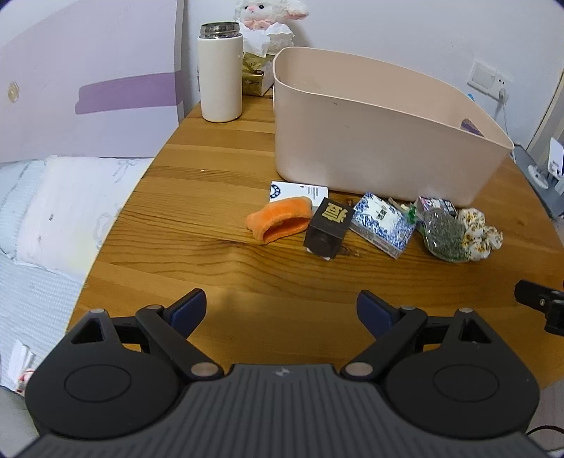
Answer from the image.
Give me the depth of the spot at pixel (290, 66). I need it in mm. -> 323
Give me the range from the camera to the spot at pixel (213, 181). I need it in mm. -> 288
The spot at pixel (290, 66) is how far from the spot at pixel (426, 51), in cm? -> 46.6
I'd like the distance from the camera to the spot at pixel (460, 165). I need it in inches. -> 9.0
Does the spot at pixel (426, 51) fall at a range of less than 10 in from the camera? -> no
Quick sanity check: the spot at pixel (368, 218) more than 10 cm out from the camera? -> yes
